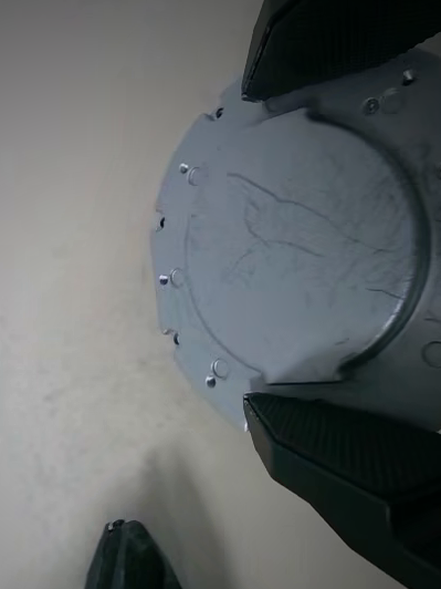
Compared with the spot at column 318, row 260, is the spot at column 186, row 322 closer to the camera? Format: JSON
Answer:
{"value": false}
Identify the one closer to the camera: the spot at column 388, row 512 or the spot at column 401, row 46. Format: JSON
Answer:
{"value": "spot at column 388, row 512"}
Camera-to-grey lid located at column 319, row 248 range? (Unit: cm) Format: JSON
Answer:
{"value_cm": 8.7}
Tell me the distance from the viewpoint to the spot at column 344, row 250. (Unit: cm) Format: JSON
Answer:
{"value_cm": 8.4}
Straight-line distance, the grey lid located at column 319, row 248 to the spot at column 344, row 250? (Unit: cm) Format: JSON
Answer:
{"value_cm": 0.5}
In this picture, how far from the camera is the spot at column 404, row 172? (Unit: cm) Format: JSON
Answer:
{"value_cm": 8.0}
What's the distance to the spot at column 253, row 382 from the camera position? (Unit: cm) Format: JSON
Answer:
{"value_cm": 10.0}
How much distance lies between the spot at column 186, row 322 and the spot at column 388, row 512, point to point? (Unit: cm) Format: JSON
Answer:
{"value_cm": 6.6}
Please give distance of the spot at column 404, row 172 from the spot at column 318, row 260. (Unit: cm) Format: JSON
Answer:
{"value_cm": 2.2}
